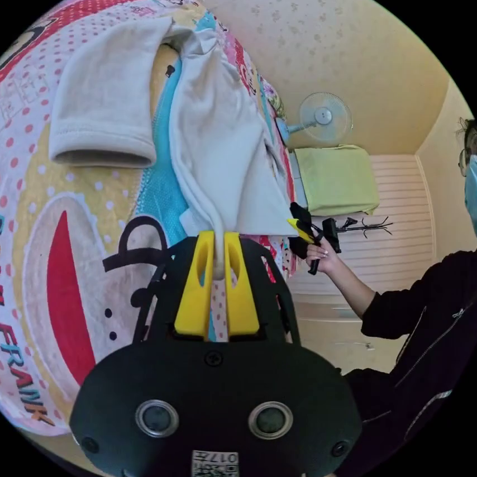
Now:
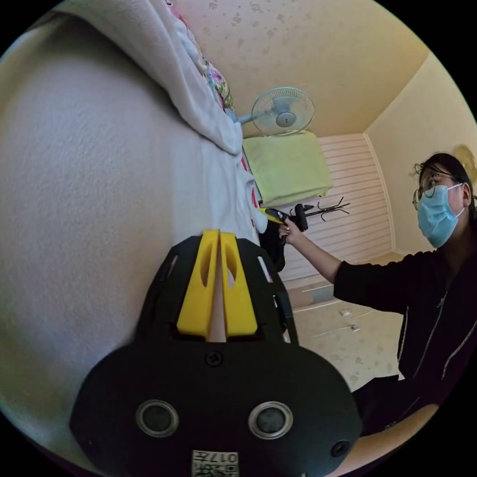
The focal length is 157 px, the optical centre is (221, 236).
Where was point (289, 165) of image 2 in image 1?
[338, 177]
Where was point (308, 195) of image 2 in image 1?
[353, 210]
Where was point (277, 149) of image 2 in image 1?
[327, 161]
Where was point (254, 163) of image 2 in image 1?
[305, 172]
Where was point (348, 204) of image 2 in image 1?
[392, 223]
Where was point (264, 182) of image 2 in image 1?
[312, 190]
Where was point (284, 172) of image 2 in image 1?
[332, 184]
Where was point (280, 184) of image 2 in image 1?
[327, 194]
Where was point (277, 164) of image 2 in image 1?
[326, 175]
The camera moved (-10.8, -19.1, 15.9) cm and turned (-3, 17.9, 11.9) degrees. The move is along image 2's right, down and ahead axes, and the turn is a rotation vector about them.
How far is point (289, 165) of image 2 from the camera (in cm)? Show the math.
Same point in image 1: (338, 177)
Lens distortion: too large to triangulate
Depth ≈ 174.9 cm
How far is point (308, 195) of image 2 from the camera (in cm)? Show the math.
Same point in image 1: (353, 210)
Lens distortion: too large to triangulate
Depth ≈ 183.0 cm
